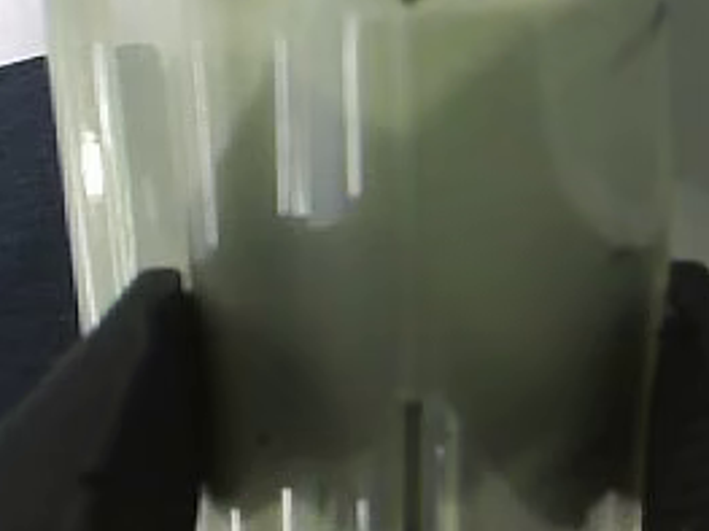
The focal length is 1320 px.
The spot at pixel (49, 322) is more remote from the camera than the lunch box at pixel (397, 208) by 30.9 cm.
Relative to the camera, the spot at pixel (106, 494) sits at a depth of 8.7 cm.
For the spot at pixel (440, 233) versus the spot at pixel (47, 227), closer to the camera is the spot at pixel (440, 233).
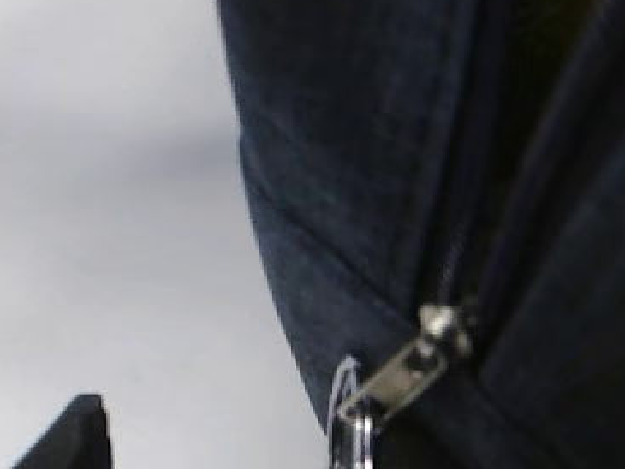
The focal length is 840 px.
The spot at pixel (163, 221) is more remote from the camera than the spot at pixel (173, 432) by 4.1 cm.
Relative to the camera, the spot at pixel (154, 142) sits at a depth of 24.4 cm.
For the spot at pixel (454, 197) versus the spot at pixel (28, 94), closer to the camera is the spot at pixel (454, 197).
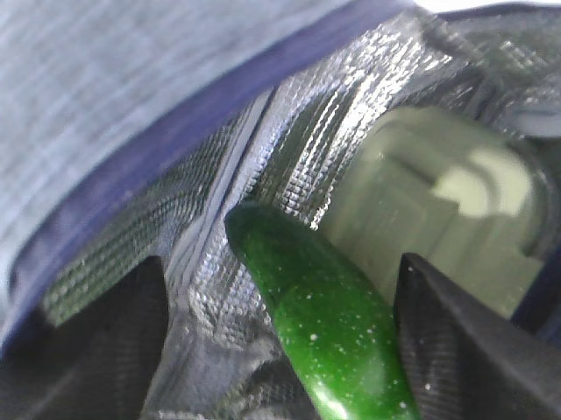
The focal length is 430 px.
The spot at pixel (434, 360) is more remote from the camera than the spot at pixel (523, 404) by 3.3 cm.
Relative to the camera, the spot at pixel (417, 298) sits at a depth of 10.2 cm.
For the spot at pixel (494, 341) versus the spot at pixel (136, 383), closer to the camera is the spot at pixel (494, 341).
